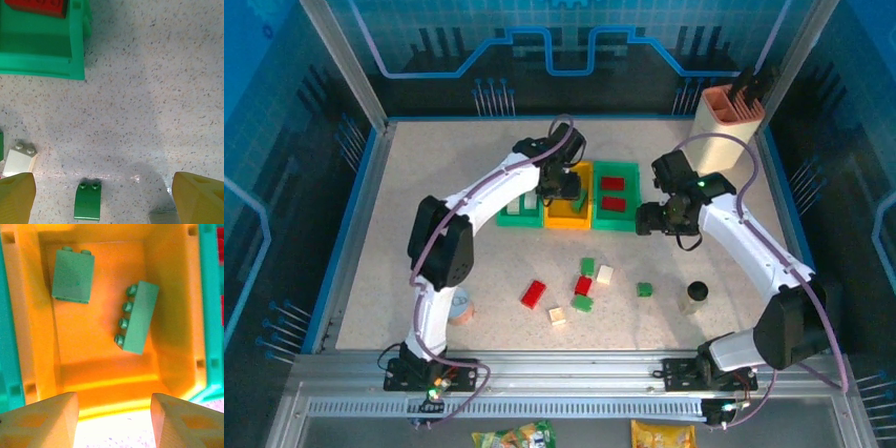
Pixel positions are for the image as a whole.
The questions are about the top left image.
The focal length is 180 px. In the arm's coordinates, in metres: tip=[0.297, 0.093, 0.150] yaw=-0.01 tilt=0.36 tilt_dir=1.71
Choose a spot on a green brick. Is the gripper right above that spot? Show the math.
Green brick: pixel (88, 200)
Where the gripper would land: (108, 129)
Offset right in the picture ~ -0.024 m
Offset up in the picture ~ -0.084 m
Picture right, in the arm's axes = (cos(yaw), sin(yaw)) = (cos(-0.01), sin(-0.01)) = (1.000, -0.010)
Picture up, in the arm's axes = (-sin(yaw), cos(yaw)) = (0.010, 1.000)
Move = offset right * picture right + offset up * picture up = -0.024 * (1.000, -0.010) + (-0.084) * (0.010, 1.000) = (-0.025, -0.084) m
Goal = tip + move = (0.297, 0.093) + (-0.025, -0.084) = (0.272, 0.009) m
Length of the move = sqrt((-0.025)**2 + (-0.084)**2) = 0.088 m
Lined up (within 0.02 m)? 0.088 >= 0.02, so no
